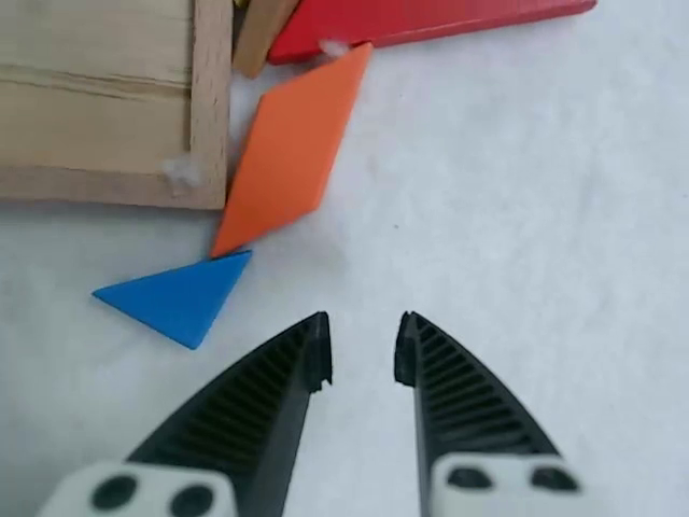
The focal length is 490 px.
- what is distance of point <508, 194> to the camera
Roughly is fine.
- about 0.16m
- In this picture, how far from the camera is point <665, 24>? Roughly is fine.
- about 0.16m
- Point <143, 107> is how far from the camera? Roughly is fine.
- about 0.15m
- i need the depth for point <382, 168>
Roughly is fine.
- about 0.16m
- What's the depth of point <422, 246> in this frame? Roughly is fine.
- about 0.16m
- Distance from point <347, 176> to point <665, 24>? Roughly is fine.
- about 0.11m
- How far off is point <347, 176> from whoever took this picture? Roughly is fine.
- about 0.15m
